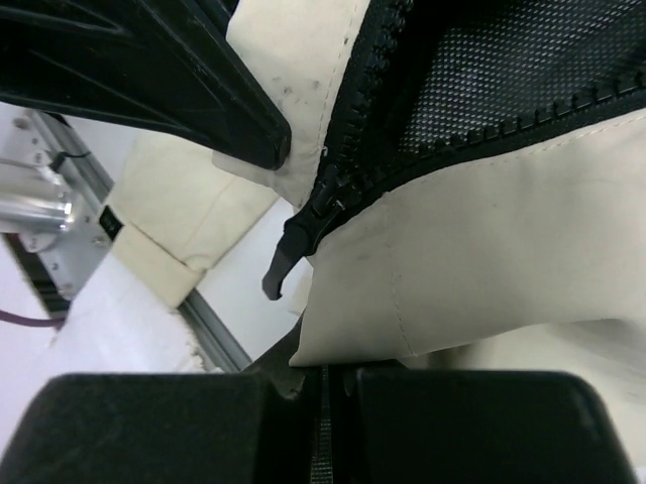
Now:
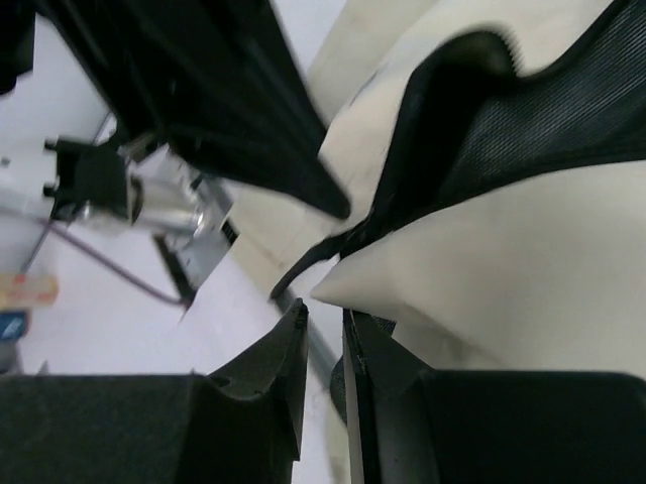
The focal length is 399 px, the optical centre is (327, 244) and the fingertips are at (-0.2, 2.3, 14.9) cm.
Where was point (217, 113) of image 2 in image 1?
out of view
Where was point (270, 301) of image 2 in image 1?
[173, 312]
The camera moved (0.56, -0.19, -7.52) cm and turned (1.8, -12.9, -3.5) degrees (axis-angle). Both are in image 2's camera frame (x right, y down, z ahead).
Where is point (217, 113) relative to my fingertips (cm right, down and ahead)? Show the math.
Match in image 1: out of view, so can't triangulate
Estimated depth ≈ 15.5 cm
Right of the camera = (x - centre x) × depth / focal length = (217 - 327) × 15.5 / 399 = -4.3 cm
Down from the camera = (y - centre y) × depth / focal length = (113 - 244) × 15.5 / 399 = -5.1 cm
Offset = (right, down, depth) - fingertips = (-4.3, -5.1, 15.5) - (-0.2, 2.3, 14.9) = (-4.1, -7.4, 0.6) cm
Between the fingers? no
